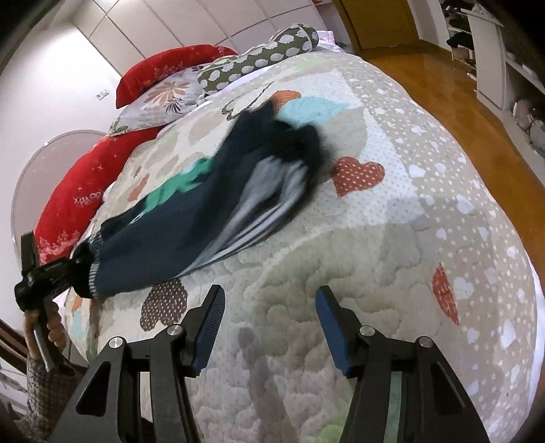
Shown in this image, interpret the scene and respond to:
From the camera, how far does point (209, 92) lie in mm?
581

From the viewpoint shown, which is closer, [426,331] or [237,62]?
[426,331]

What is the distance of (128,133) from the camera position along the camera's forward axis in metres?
0.649

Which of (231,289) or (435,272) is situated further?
(231,289)

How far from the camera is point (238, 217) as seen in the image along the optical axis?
0.555 ft

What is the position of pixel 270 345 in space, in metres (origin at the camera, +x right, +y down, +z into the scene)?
(0.001, 0.071, 0.120)

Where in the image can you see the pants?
(190, 204)

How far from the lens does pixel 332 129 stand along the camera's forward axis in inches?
7.65

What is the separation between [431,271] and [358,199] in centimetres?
7.5

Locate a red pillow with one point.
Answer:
[68,201]

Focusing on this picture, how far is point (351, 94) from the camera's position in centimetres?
21.0

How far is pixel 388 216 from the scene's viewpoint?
5.03 inches

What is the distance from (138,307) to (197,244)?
0.121 metres

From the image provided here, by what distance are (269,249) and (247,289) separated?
0.034 metres

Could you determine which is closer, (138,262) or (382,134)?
(382,134)

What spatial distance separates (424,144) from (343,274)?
148 mm

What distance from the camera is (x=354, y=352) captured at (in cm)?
6.5

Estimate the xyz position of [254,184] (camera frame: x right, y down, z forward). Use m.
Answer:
(-0.012, -0.042, 0.169)

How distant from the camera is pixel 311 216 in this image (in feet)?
0.511
